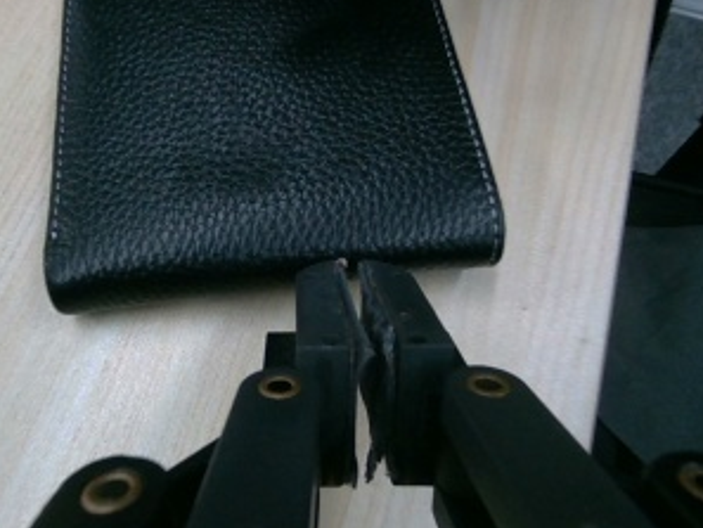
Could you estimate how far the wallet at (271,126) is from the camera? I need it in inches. 4.6 inches
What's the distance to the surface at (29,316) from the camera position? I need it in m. 0.117 meters
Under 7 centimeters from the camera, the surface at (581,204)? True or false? false
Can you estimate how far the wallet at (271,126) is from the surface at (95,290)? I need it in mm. 52 millimeters
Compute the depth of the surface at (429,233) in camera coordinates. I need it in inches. 4.1 inches
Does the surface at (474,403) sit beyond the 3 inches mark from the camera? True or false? false
